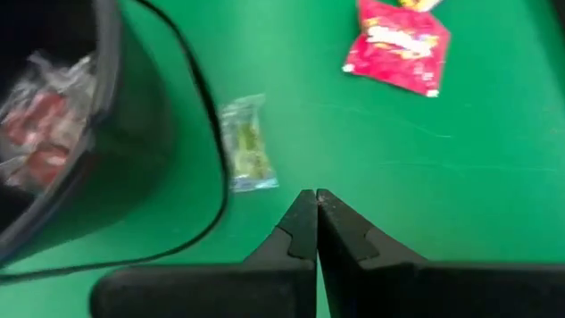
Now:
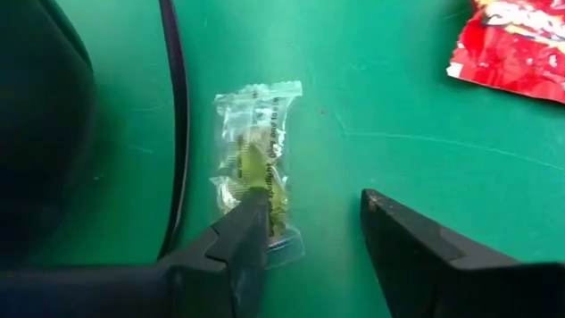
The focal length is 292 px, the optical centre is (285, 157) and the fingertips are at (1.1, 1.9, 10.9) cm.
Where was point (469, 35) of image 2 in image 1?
[357, 47]
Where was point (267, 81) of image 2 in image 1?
[246, 95]
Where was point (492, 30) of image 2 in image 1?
[369, 45]
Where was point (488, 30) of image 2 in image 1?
[367, 45]
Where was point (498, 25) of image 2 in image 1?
[372, 42]
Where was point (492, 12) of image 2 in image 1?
[370, 33]
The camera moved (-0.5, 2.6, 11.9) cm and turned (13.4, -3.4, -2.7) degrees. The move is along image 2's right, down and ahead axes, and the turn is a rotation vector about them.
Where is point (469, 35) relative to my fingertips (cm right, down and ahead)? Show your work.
Same point in image 1: (357, 47)
Lens distortion: small
Without the rotation = (357, 47) rotated by (-13.4, 3.4, 2.7) degrees = (374, 122)
Disparity in x = 374 - 469 = -95 px
Pixels from centre = 374 - 285 = 89 px
Depth = (focal length * move right - pixels from centre * move ahead) / disparity = (292 * (-0.5) - 89 * 11.9) / (-95) = (-146 - 1059.1) / (-95) = -1205.1 / (-95) = 12.7 cm
Right of the camera = (x - centre x) * depth / focal length = (469 - 285) * 12.7 / 292 = 8.0 cm
Down from the camera = (y - centre y) * depth / focal length = (35 - 157) * 12.7 / 292 = -5.3 cm
Offset = (right, down, depth) - fingertips = (8.0, -5.3, 12.7) - (1.1, 1.9, 10.9) = (6.9, -7.2, 1.8) cm
Between the fingers? no
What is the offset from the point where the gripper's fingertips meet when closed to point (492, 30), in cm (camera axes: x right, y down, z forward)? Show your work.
Same point in image 1: (369, 45)
Lens distortion: small
Without the rotation = (369, 45) rotated by (-13.4, 3.4, 2.7) degrees = (386, 121)
Disparity in x = 386 - 492 = -106 px
Pixels from centre = 386 - 285 = 101 px
Depth = (focal length * move right - pixels from centre * move ahead) / disparity = (292 * (-0.5) - 101 * 11.9) / (-106) = (-146 - 1201.9) / (-106) = -1347.9 / (-106) = 12.7 cm
Right of the camera = (x - centre x) * depth / focal length = (492 - 285) * 12.7 / 292 = 9.0 cm
Down from the camera = (y - centre y) * depth / focal length = (30 - 157) * 12.7 / 292 = -5.5 cm
Offset = (right, down, depth) - fingertips = (9.0, -5.5, 12.7) - (1.1, 1.9, 10.9) = (7.9, -7.4, 1.8) cm
Between the fingers? no
